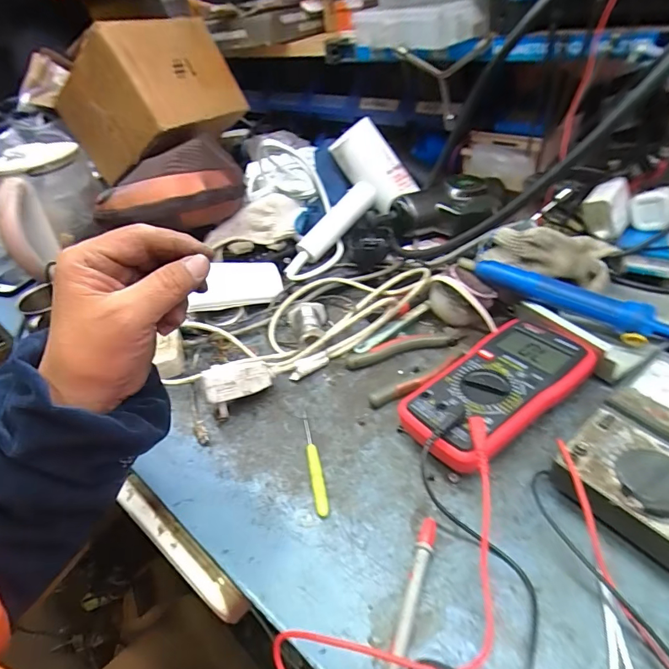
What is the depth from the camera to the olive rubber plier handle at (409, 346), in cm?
48.2
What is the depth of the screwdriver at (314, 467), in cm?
38.9
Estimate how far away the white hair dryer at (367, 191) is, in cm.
61.5
